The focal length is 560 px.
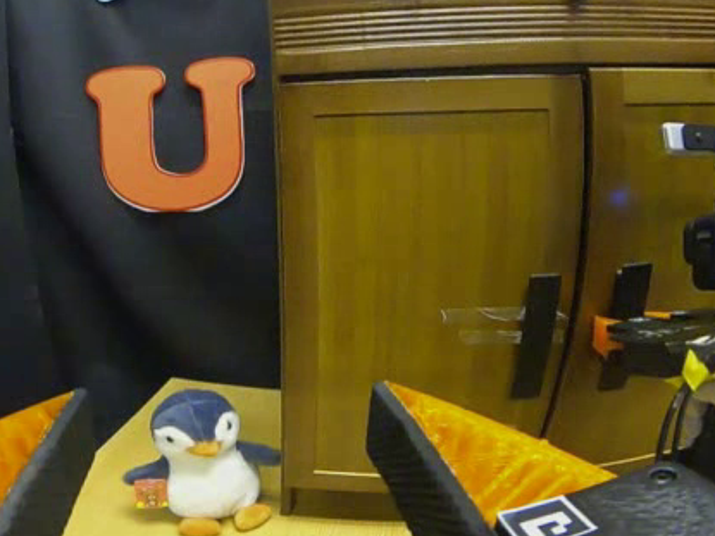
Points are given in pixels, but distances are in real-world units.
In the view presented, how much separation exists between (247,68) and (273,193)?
0.245 meters

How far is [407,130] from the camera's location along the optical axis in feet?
1.463

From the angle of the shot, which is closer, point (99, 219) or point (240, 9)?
point (240, 9)

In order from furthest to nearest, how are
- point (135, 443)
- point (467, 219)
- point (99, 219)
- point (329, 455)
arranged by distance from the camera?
point (99, 219), point (135, 443), point (329, 455), point (467, 219)

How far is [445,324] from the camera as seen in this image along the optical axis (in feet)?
1.674

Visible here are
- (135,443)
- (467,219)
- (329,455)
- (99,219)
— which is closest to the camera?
(467,219)

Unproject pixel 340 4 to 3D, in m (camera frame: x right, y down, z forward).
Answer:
(-0.006, -0.246, 0.410)

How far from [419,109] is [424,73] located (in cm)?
3.5

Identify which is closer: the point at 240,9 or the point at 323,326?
the point at 323,326

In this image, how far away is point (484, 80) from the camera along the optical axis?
1.396 ft

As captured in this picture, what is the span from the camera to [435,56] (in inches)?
16.52

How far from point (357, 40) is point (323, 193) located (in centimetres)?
15.1

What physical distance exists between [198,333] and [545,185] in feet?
2.457

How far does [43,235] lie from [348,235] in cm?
72.6

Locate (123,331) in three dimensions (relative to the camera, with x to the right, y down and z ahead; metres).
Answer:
(-0.448, 0.157, 1.009)

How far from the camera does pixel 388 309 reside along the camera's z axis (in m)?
0.508

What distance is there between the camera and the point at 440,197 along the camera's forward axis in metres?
0.466

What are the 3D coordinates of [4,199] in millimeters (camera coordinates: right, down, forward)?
(-587, -110, 780)

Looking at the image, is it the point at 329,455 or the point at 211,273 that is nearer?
the point at 329,455

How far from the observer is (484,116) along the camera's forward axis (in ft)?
1.435

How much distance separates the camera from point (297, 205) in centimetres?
47.4

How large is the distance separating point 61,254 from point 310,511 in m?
0.700

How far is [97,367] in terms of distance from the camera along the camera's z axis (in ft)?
3.410
